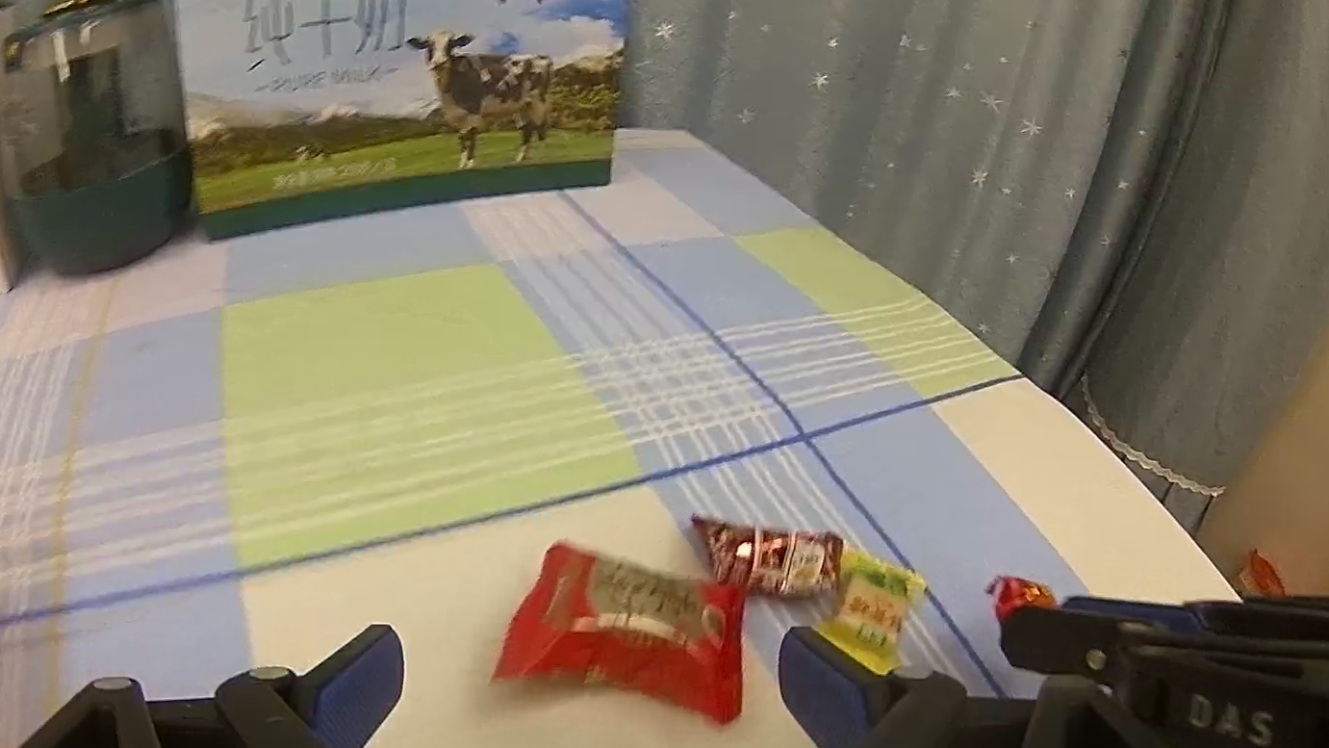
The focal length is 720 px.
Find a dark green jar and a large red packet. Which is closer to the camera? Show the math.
Dark green jar: pixel (89, 116), depth ~ 29.8 cm
Large red packet: pixel (598, 619), depth ~ 18.6 cm
Comparison: 18.6 < 29.8
Answer: large red packet
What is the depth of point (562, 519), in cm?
24.7
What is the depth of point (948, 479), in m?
0.279
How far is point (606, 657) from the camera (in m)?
0.187
